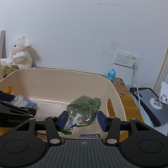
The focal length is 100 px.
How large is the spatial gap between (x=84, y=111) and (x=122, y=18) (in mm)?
553

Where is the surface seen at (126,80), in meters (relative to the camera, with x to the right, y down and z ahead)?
(0.294, -0.025, 0.620)

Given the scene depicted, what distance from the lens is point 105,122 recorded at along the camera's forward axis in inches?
3.73

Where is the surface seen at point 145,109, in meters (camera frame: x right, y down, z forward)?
(0.340, 0.131, 0.438)

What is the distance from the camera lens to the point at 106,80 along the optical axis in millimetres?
270

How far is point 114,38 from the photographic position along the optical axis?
0.492 metres

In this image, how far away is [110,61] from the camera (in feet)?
1.842

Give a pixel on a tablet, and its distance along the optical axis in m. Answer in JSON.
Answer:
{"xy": [147, 103], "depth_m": 0.456}

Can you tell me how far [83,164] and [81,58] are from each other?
56.0 cm

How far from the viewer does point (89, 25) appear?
1.516 feet

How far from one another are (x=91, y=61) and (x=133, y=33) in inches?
12.38

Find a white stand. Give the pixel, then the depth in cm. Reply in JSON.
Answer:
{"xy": [162, 95], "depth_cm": 38.5}

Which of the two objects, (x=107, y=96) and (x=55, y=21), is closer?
(x=107, y=96)

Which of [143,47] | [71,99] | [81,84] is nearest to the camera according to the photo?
[81,84]

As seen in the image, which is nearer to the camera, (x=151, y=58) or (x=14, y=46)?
(x=14, y=46)

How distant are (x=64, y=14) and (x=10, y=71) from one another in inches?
16.53

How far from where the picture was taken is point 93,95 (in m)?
0.305

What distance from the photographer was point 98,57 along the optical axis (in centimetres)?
55.3

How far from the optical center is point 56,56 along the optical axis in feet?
1.829
